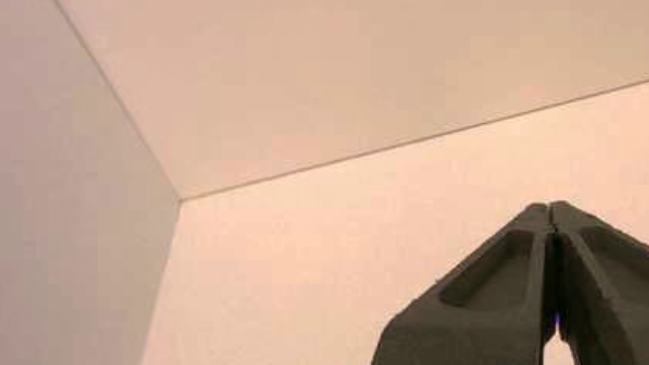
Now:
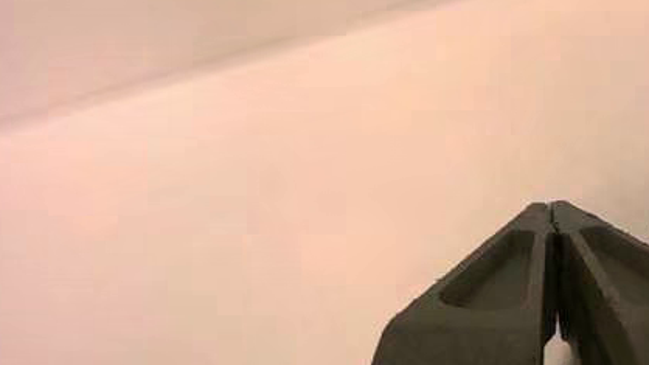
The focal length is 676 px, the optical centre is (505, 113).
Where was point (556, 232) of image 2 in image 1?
on the gripper
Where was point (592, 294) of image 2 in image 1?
on the gripper
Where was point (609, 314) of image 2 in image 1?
on the gripper
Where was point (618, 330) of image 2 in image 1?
on the gripper
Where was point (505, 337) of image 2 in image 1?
on the gripper
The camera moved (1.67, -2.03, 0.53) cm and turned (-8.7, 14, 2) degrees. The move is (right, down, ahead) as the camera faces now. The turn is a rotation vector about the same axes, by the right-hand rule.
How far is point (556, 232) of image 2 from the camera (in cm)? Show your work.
Match in image 1: it moves with the camera, so can't triangulate
Depth by eye ≈ 12.5 cm
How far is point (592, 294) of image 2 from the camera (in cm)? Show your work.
Match in image 1: it moves with the camera, so can't triangulate
Depth by eye ≈ 10.2 cm
